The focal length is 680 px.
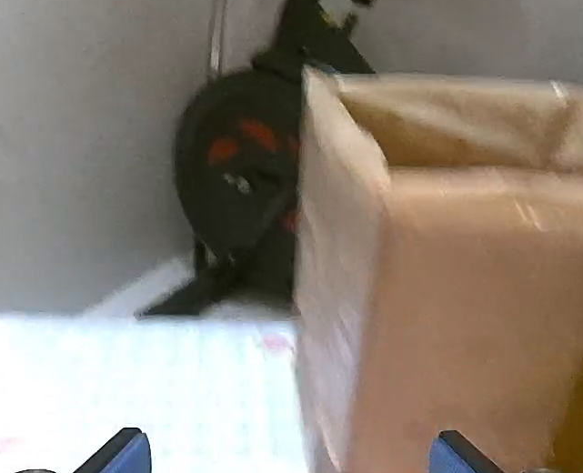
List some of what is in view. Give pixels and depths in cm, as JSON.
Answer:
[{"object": "open brown cardboard box", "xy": [574, 303], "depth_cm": 23.7}, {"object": "white table", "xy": [118, 394], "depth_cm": 47.4}, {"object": "exercise bike", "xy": [284, 103], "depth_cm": 129.8}]

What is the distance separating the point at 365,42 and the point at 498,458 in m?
1.356

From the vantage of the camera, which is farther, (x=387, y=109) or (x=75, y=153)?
(x=75, y=153)

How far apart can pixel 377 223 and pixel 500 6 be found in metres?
1.258

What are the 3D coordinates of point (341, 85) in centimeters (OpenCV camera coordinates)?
(2.9, -8.9, 39.2)

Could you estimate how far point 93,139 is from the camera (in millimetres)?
1334

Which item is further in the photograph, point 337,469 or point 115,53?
point 115,53

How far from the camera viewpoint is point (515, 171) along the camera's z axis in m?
0.422

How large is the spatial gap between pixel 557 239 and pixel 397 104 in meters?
0.194

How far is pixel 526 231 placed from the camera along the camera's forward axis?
22.5 centimetres

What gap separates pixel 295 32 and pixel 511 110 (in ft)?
2.972

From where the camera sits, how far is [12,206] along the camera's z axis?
1.190 m

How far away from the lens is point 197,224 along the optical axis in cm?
149.3

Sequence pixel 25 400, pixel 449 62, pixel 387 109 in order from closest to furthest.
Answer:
pixel 387 109 < pixel 25 400 < pixel 449 62

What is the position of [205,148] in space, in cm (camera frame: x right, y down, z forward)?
(-18.6, -19.0, 144.6)

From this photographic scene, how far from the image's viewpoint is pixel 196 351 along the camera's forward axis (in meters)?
0.531

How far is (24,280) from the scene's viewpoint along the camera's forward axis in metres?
1.257

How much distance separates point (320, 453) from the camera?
0.347m
